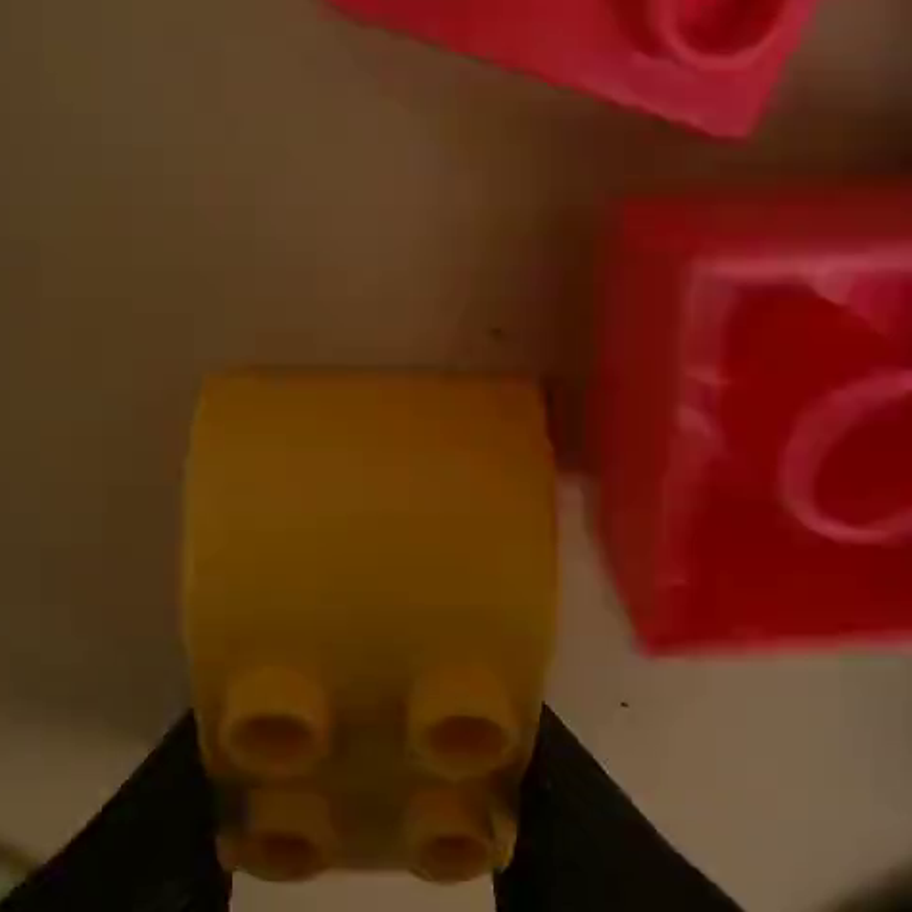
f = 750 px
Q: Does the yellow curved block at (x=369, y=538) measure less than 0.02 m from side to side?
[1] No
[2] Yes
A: 1
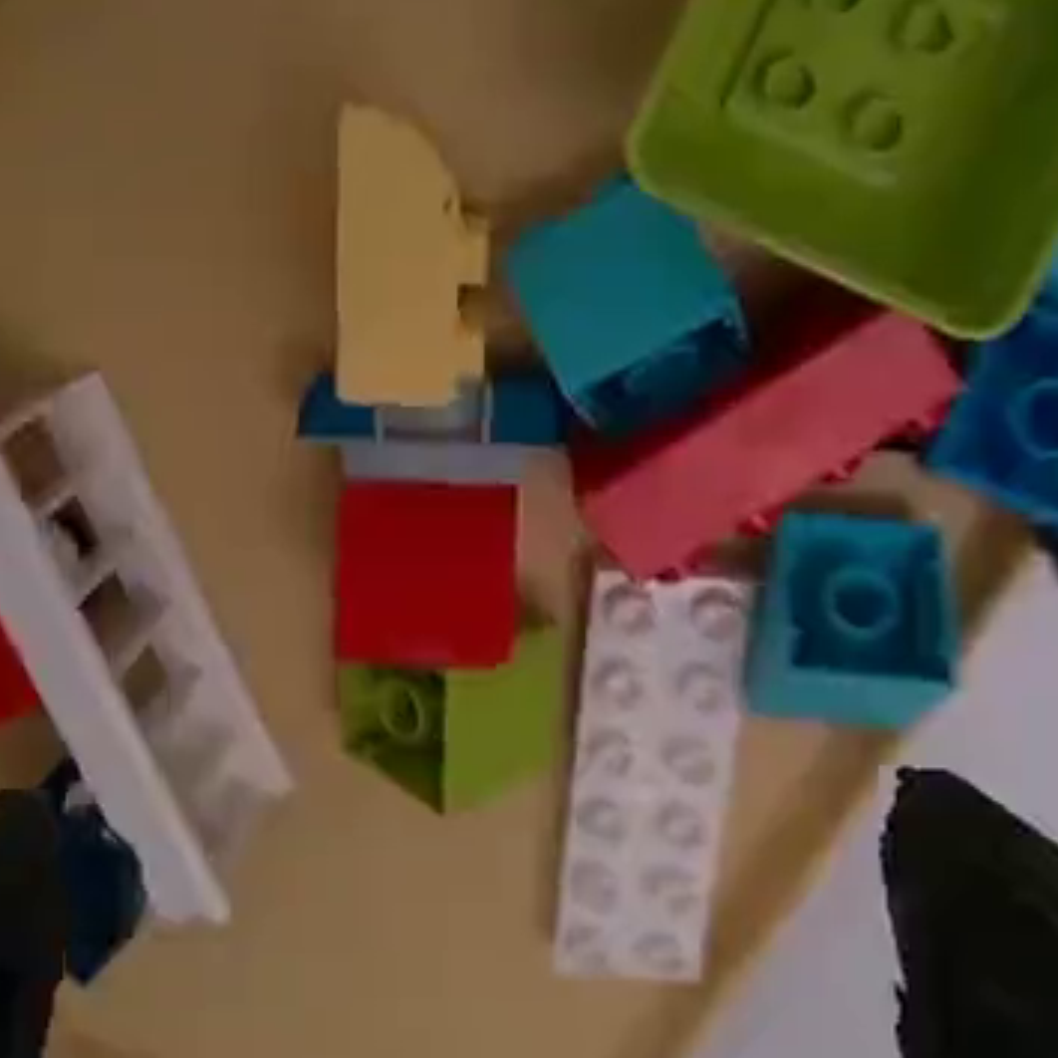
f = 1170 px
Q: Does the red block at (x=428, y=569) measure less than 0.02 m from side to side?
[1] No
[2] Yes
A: 1
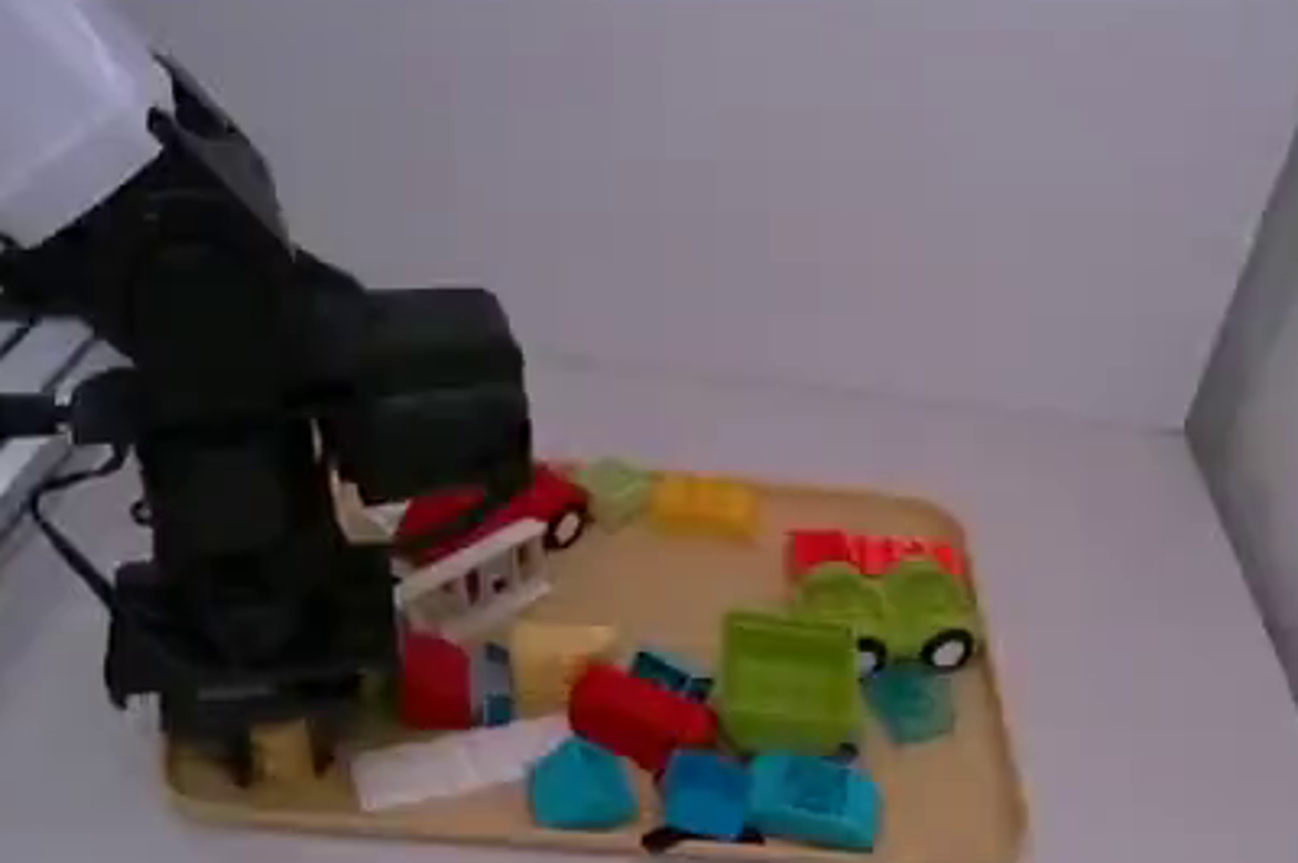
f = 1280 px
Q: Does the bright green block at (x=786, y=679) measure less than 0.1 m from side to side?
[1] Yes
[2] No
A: 1
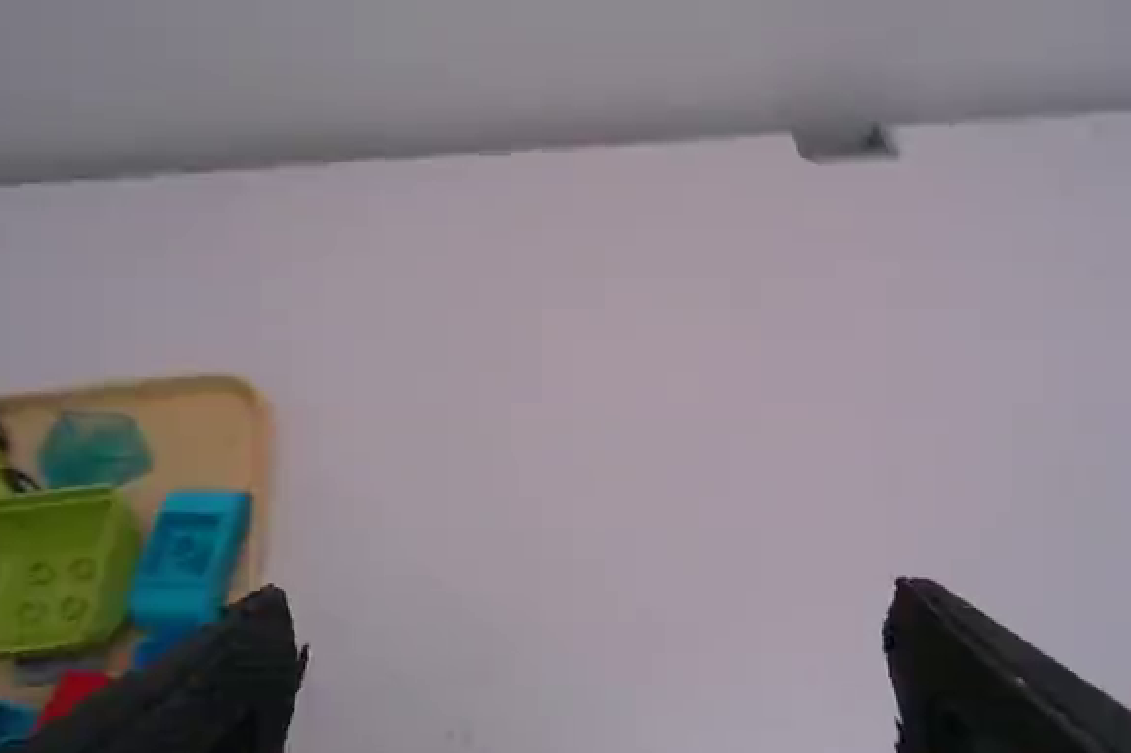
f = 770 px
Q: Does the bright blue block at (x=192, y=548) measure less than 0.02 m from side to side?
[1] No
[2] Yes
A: 1
